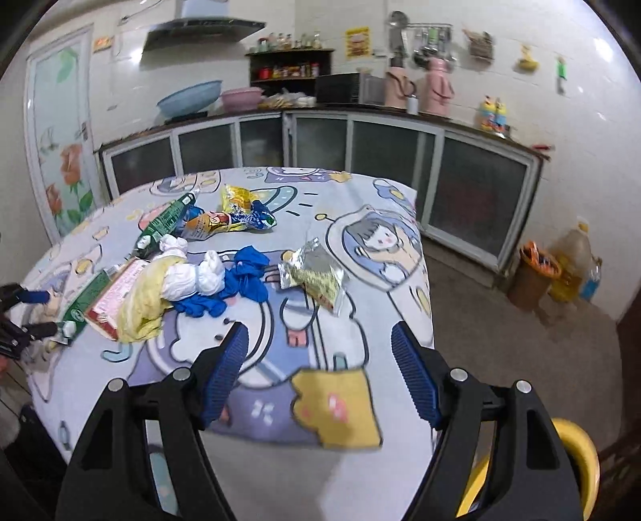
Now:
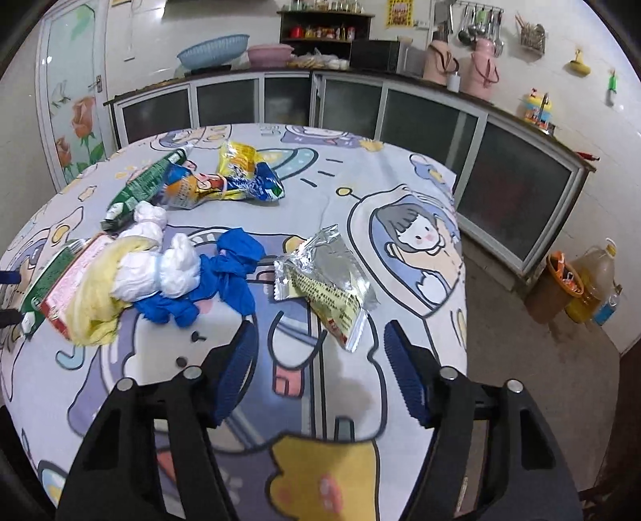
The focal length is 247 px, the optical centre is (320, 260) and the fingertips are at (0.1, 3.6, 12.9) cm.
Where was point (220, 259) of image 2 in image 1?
[239, 267]
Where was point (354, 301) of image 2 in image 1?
[334, 281]
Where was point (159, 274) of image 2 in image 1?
[198, 278]
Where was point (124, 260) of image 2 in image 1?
[169, 270]
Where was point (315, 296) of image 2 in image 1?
[308, 280]
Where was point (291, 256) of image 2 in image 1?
[288, 262]
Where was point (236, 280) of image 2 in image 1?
[253, 279]
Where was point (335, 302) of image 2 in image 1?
[322, 282]
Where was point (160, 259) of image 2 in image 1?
[198, 268]
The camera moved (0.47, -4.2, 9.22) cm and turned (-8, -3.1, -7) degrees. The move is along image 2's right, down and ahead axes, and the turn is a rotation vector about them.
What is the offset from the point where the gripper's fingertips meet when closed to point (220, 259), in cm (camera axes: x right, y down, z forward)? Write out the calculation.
Same point in image 1: (239, 267)
Lens distortion: small
With the camera's turn undone = (239, 267) rotated by (8, 3.1, 7) degrees = (255, 224)
Parallax in x = 255 - 220 = 35 px
Pixels from centre = 255 - 320 = -65 px
Depth = (focal length × move right - pixels from centre × move ahead) / parallax = (247 × 0.47 - (-65) × 9.22) / 35 = (116.09 - (-599.3)) / 35 = 715.39 / 35 = 20.4 cm
Right of the camera ≈ -8.7 cm
Down from the camera ≈ -0.1 cm
From the fingertips = (right, down, depth) - fingertips = (-8.7, -0.1, 20.4) - (0.1, 3.6, 12.9) = (-8.8, -3.7, 7.5) cm
Between the fingers? no
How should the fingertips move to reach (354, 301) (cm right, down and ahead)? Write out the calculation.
Same point in image 1: (334, 281)
Lens distortion: small
With the camera's turn undone = (334, 281) rotated by (8, 3.1, 7) degrees = (347, 249)
Parallax in y = 249 - 301 = -52 px
Pixels from centre = 249 - 260 = -11 px
Depth = (focal length × move down - pixels from centre × move ahead) / parallax = (247 × (-4.2) - (-11) × 9.22) / (-52) = (-1037.4 - (-101.42)) / (-52) = -935.98 / (-52) = 18.0 cm
Right of the camera = (x - centre x) × depth / focal length = (354 - 320) × 18.0 / 247 = 2.5 cm
Down from the camera = (y - centre y) × depth / focal length = (301 - 260) × 18.0 / 247 = 3.0 cm
From the fingertips = (right, down, depth) - fingertips = (2.5, 3.0, 18.0) - (0.1, 3.6, 12.9) = (2.4, -0.6, 5.1) cm
Between the fingers? no
